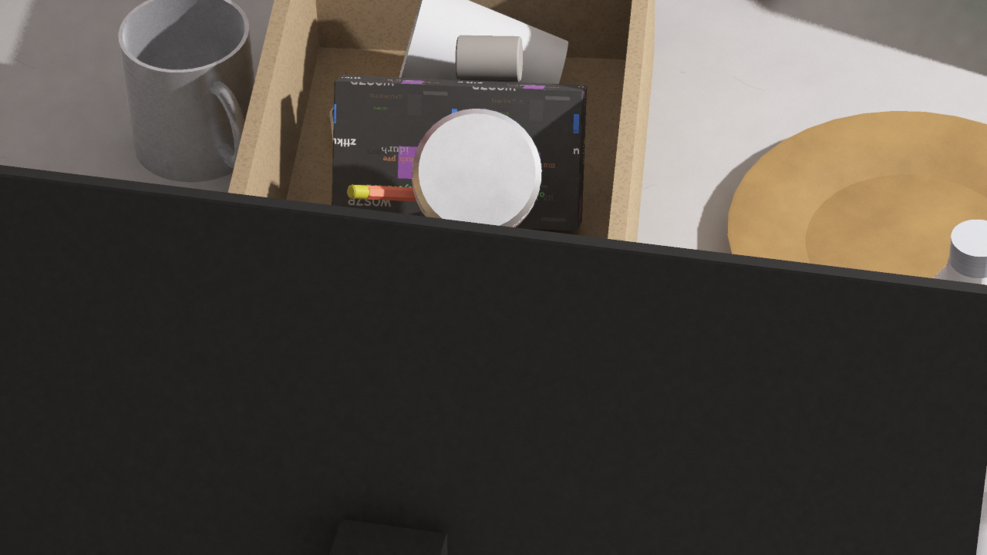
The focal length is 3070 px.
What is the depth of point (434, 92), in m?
2.091
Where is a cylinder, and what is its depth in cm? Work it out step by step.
Location: (489, 58)
Edge pixels: (455, 57), (522, 59)
Size in pixels = sqrt((522 - 455)^2 + (59 - 57)^2) = 67 px
Physical size ≈ 4.6 cm
Distance = focal length * physical size / size in pixels = 3070 * 4.6 / 67 = 210.8 cm
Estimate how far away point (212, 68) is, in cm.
212.1
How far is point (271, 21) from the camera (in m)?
2.124
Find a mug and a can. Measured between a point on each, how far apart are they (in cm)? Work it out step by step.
Mug: at (191, 102), depth ≈ 213.5 cm
Can: at (476, 169), depth ≈ 201.5 cm
Offset in the image plane ≈ 20.5 cm
Depth offset = 213.5 - 201.5 = 12.0 cm
Total distance = sqrt(offset in the image plane^2 + depth offset^2) = sqrt(20.5^2 + 12.0^2) = 23.8 cm
